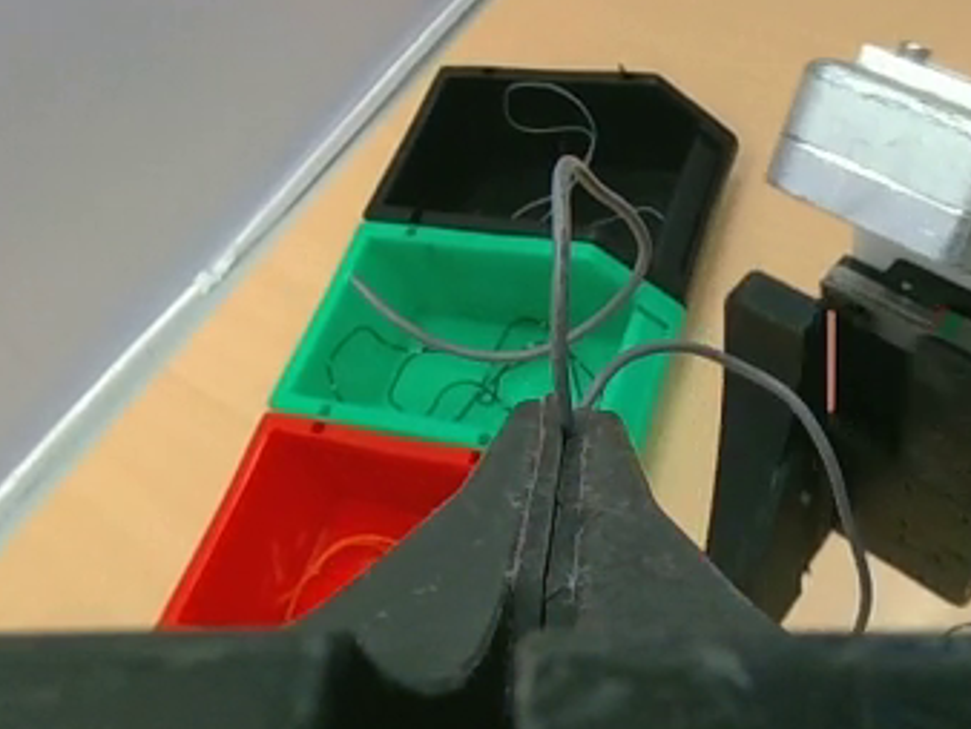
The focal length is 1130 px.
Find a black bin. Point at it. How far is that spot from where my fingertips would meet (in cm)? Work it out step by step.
Where the fingertips would meet: at (570, 425), depth ~ 14.9 cm
Black bin: at (495, 127), depth ~ 69.3 cm
Forward = object depth - fingertip depth = 69.3 - 14.9 = 54.4 cm
Right of the fingertips ~ -6.7 cm
Down from the fingertips ~ -12.4 cm
Straight-line distance = sqrt(forward**2 + right**2 + down**2) = sqrt(54.4**2 + (-6.7)**2 + (-12.4)**2) = 56.2 cm
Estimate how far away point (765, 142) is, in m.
0.689
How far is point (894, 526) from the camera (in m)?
0.272
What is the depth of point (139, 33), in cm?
64.6
